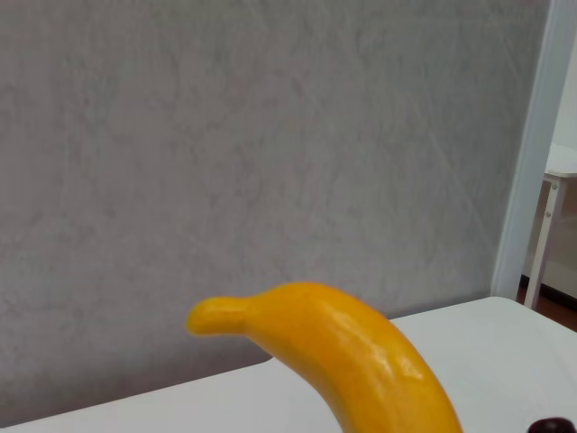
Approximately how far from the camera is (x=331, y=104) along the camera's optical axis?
0.601 meters

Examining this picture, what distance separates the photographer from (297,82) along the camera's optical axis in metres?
0.573

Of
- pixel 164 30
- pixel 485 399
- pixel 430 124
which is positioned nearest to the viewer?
pixel 164 30

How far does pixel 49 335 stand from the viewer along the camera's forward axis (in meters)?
0.532

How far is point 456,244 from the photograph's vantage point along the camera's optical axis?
775mm

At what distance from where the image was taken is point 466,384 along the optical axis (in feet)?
1.985

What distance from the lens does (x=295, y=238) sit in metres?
0.638

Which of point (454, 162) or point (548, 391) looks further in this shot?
point (454, 162)

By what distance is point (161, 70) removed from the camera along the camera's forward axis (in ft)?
1.657

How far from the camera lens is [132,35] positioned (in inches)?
19.04

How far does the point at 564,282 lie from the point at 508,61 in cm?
181.8

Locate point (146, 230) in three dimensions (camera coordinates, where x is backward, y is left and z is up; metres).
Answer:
(-0.546, 0.135, -0.011)

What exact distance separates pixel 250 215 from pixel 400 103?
22.3 centimetres

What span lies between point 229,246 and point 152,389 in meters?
0.181

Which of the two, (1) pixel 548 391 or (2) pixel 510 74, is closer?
(1) pixel 548 391

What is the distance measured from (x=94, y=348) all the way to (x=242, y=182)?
0.743 ft

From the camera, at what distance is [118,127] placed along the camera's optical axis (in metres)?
0.503

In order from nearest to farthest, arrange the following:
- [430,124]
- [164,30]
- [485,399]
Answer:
1. [164,30]
2. [485,399]
3. [430,124]

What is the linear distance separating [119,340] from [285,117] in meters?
0.289

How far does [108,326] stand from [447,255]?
464 millimetres

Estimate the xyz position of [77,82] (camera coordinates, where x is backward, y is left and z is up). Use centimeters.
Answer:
(-47.5, 17.5, 11.7)

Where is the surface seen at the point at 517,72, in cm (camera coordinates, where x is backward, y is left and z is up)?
(-72.1, -30.6, 19.0)

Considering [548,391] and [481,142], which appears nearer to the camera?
[548,391]
